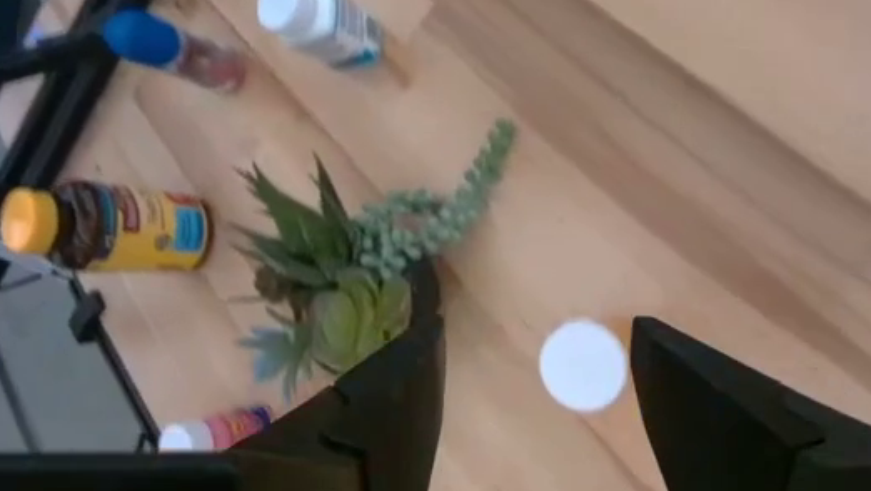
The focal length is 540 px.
Out of the yellow-labelled dark bottle at x=99, y=226 and the white-capped bottle at x=306, y=12, the one positioned farther from the gripper's fingertips is the yellow-labelled dark bottle.
Carrying the white-capped bottle at x=306, y=12 to the white cap at x=584, y=356 means a horizontal move to the right in the frame.
Sliding the white cap at x=584, y=356 over to the yellow-labelled dark bottle at x=99, y=226 would move it in the image in this vertical direction: up.
the yellow-labelled dark bottle at x=99, y=226 is the destination; in depth from the camera, the white cap at x=584, y=356 goes farther
